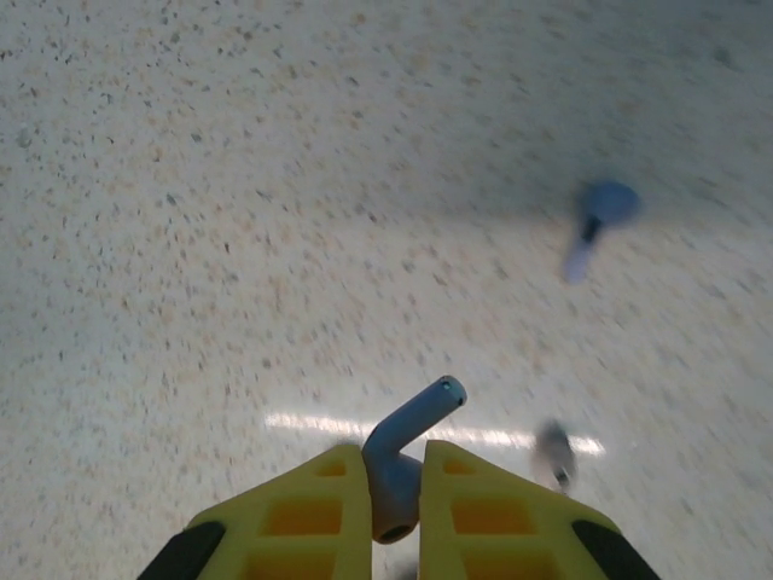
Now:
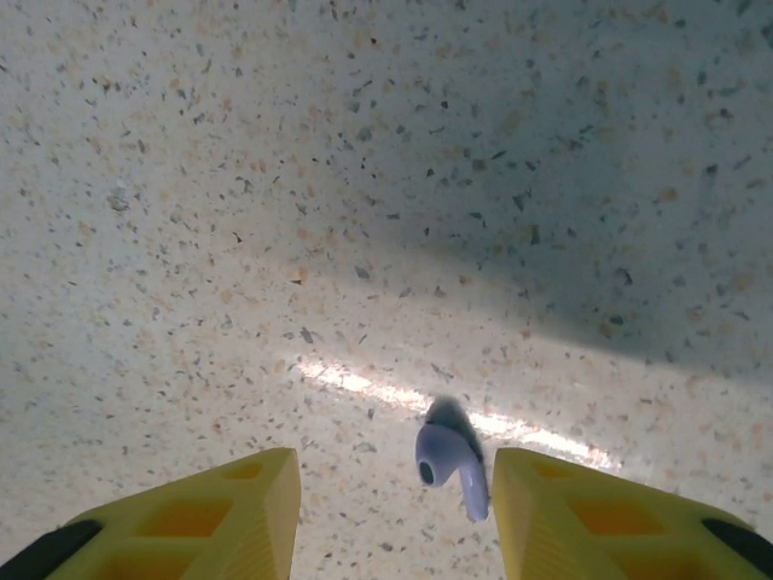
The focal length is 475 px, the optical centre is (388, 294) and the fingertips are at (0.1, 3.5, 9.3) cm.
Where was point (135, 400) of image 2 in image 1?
[61, 305]
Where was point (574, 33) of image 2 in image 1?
out of view
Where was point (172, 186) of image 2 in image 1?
[59, 115]
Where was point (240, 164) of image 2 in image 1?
[102, 84]
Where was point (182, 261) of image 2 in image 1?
[76, 172]
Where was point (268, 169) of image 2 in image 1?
[120, 82]
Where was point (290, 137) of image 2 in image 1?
[130, 53]
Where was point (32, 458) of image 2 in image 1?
out of view
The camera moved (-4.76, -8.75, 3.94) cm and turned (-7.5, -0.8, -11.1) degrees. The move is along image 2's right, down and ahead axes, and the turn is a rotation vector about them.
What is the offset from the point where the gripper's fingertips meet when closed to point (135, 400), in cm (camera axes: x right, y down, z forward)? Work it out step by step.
Same point in image 1: (61, 305)
Lens distortion: small
With the camera's turn undone = (61, 305) rotated by (7.5, 0.8, 11.1) degrees = (76, 180)
Shift in y = 180 - 400 = -220 px
Pixels from centre = 180 - 294 = -114 px
Depth = (focal length * move down - pixels from centre * move ahead) / shift = (475 * (-8.75) - (-114) * 3.94) / (-220) = (-4156.25 - (-449.16)) / (-220) = -3707.09 / (-220) = 16.9 cm
Right of the camera = (x - centre x) * depth / focal length = (135 - 388) * 16.9 / 475 = -9.0 cm
Down from the camera = (y - centre y) * depth / focal length = (400 - 294) * 16.9 / 475 = 3.8 cm
From the fingertips = (right, down, depth) - fingertips = (-9.0, 3.8, 16.9) - (0.1, 3.5, 9.3) = (-9.1, 0.3, 7.6) cm
Is that point where the fingertips would close? no
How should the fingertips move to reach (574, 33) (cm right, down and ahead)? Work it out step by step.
Same point in image 1: out of view, so can't triangulate
Depth by eye: about 9.7 cm
Right of the camera = (x - centre x) * depth / focal length = (574 - 388) * 9.7 / 475 = 3.8 cm
Down from the camera = (y - centre y) * depth / focal length = (33 - 294) * 9.7 / 475 = -5.3 cm
From the fingertips = (right, down, depth) - fingertips = (3.8, -5.3, 9.7) - (0.1, 3.5, 9.3) = (3.7, -8.8, 0.4) cm
Is that point where the fingertips would close? no
